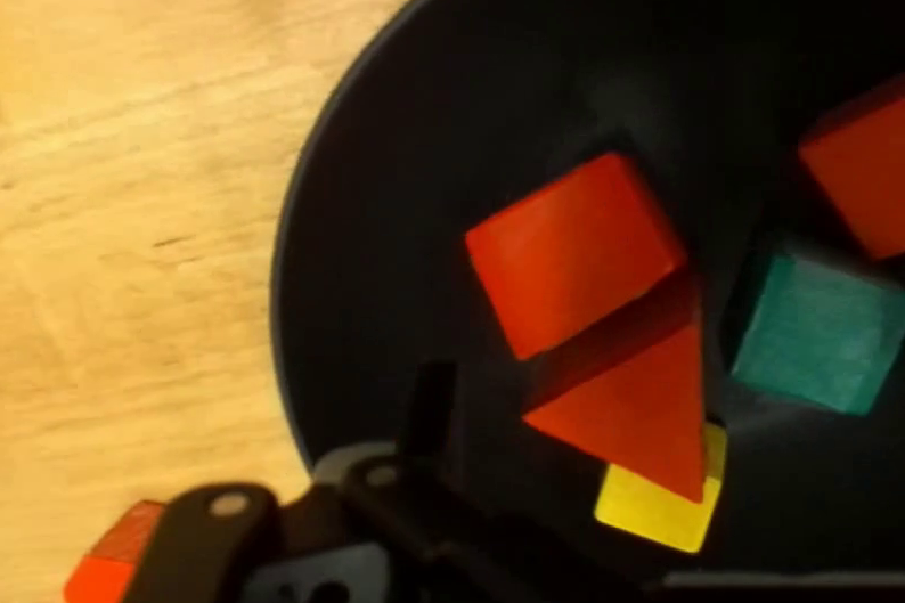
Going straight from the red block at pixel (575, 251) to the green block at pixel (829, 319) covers 59 mm.
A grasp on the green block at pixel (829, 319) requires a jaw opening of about 34 mm.
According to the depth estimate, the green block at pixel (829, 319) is 185 mm from the camera.
